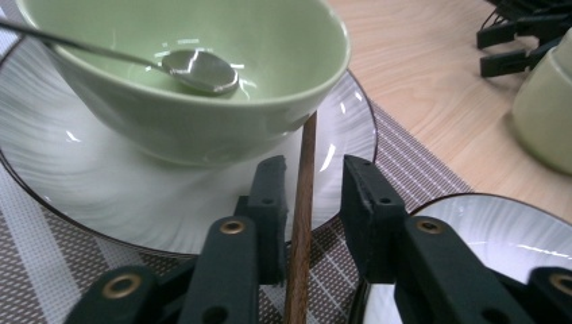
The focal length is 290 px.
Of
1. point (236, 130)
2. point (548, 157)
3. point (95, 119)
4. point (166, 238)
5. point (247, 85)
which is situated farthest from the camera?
point (548, 157)

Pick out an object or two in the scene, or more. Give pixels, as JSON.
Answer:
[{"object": "chopstick", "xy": [301, 223]}]

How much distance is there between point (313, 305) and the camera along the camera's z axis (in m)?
0.130

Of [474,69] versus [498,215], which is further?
[474,69]

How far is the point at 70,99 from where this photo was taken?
148 millimetres

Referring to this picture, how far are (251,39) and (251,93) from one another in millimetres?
33

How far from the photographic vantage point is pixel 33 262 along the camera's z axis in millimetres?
112

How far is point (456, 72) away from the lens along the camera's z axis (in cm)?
32.3

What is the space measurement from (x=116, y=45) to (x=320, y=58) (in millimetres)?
99

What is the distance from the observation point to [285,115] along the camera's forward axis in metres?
0.102

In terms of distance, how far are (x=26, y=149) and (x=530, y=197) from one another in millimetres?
310

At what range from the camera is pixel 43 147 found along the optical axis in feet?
0.405

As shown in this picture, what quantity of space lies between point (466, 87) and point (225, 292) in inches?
13.38

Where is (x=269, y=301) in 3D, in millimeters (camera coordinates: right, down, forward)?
(-8, 61, 126)

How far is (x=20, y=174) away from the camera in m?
0.100

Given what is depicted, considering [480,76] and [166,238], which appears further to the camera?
[480,76]

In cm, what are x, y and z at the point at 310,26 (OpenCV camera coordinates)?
(1.3, -7.1, 15.3)

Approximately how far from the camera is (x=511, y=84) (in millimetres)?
345
